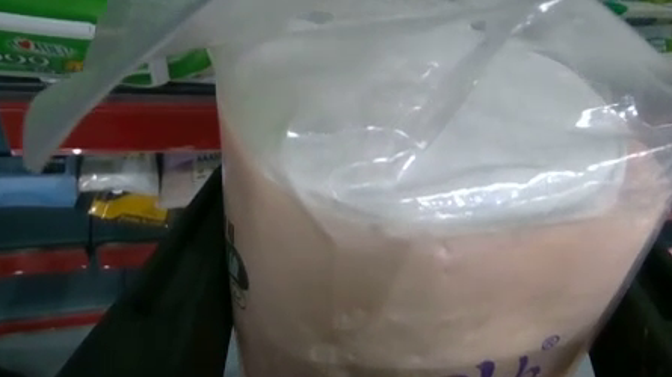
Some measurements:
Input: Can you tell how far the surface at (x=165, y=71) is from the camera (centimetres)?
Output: 30.4 cm
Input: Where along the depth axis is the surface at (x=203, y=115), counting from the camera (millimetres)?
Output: 345 mm
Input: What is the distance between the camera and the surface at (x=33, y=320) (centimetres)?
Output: 96.8 cm
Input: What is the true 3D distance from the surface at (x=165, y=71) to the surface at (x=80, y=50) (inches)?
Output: 1.8 in
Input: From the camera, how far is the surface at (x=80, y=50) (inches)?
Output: 10.7 in
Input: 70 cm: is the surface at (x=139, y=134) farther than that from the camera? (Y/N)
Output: N
